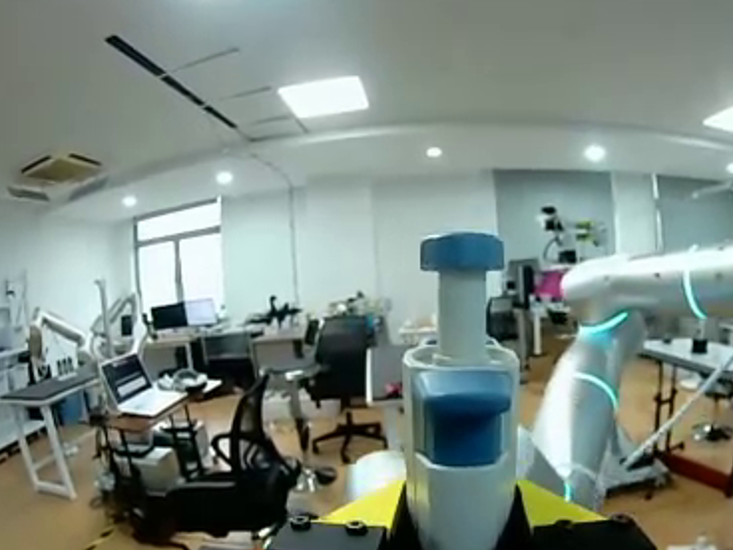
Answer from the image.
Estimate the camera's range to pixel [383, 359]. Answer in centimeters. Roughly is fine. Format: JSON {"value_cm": 249}
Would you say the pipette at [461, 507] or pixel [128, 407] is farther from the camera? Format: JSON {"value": "pixel [128, 407]"}
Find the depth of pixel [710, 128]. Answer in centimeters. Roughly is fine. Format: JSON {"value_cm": 314}
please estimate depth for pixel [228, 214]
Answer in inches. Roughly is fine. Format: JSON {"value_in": 213}
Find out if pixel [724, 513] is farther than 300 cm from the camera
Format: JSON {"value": false}
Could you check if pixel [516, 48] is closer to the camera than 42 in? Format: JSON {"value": false}
